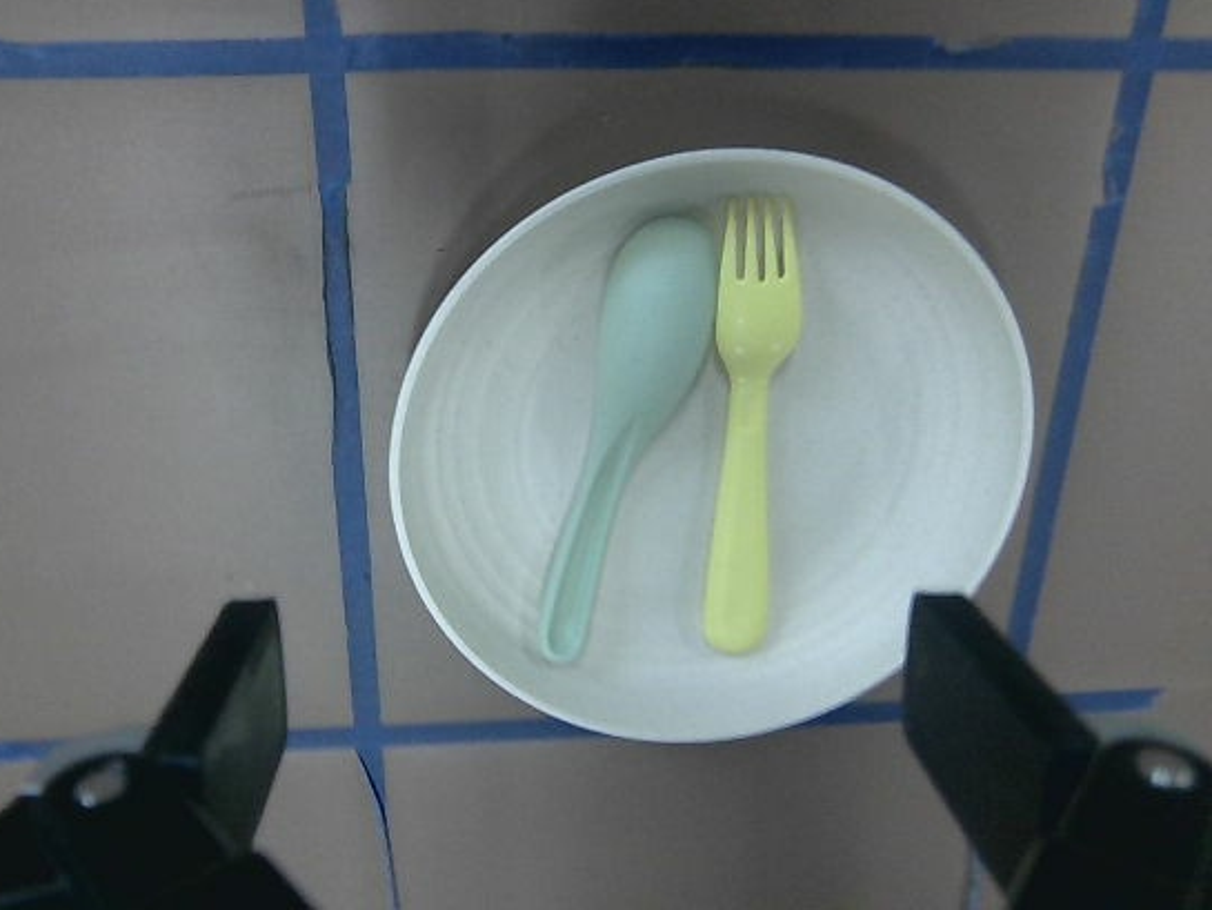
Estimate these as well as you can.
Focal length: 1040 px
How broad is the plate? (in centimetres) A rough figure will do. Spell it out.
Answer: Nineteen centimetres
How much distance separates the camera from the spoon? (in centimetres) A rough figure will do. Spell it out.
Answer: Thirty centimetres
